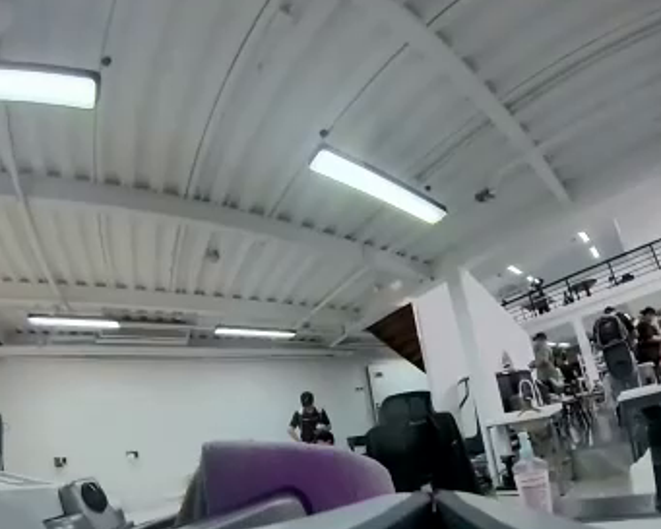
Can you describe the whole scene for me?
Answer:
This is a large indoor space with white walls and a ribbed white ceiling fitted with long, bright lights. Near the bottom are a purple rounded object, a dark chair and a clear pump bottle, with a person in dark clothes by the back wall. On the right, more people stand among tables and equipment, below an upper level with a dark railing.
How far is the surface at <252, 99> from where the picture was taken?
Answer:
approximately 1.90 m
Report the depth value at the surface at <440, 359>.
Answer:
approximately 3.58 m
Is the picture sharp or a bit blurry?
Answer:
It's a bit soft and blurry, with little fine detail in the people and objects farther away.
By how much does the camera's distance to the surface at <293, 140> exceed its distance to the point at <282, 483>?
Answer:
approximately 2.08 m
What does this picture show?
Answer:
It shows a low, upward-tilted view of a busy white-walled workspace, with much of the frame taken up by the ceiling and people in the background.
